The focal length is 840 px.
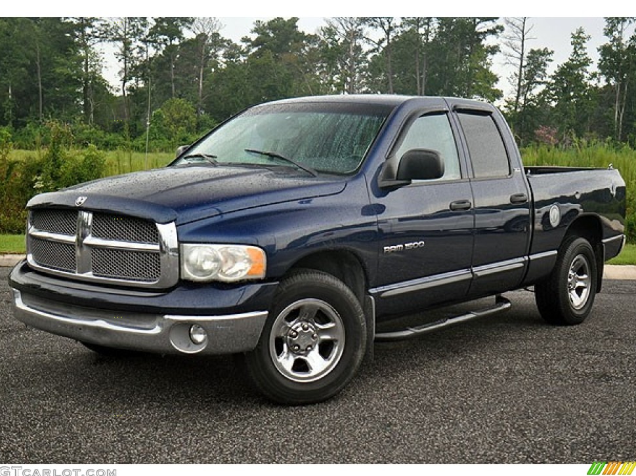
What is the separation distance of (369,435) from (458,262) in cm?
197

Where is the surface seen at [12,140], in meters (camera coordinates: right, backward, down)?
(-6.18, -17.09, -1.97)

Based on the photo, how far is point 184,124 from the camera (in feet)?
159

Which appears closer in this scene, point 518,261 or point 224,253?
point 224,253

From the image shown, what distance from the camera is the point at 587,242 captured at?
776cm

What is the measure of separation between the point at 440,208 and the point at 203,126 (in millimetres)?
44928

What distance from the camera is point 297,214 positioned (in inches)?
196

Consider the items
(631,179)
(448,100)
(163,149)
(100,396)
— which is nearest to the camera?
(100,396)

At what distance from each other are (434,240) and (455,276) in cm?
40

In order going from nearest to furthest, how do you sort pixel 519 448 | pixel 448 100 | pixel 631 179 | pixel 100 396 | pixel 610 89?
pixel 519 448, pixel 100 396, pixel 448 100, pixel 631 179, pixel 610 89

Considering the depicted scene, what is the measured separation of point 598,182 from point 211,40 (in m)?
61.2

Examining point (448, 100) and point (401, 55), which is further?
point (401, 55)

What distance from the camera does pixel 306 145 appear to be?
591cm

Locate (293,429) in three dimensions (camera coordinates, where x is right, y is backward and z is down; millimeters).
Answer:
(-133, -4626, 1054)

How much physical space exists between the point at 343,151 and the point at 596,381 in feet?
7.61

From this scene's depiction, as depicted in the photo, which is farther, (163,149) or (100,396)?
(163,149)

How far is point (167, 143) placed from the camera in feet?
94.2

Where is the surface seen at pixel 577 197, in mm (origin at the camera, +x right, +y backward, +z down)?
(2297, -7471, -363)

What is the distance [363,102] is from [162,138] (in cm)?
2780

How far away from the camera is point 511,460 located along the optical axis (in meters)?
4.18

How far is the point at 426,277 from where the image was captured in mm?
5881

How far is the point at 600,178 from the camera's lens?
7885mm

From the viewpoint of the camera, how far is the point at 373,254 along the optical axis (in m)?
5.41
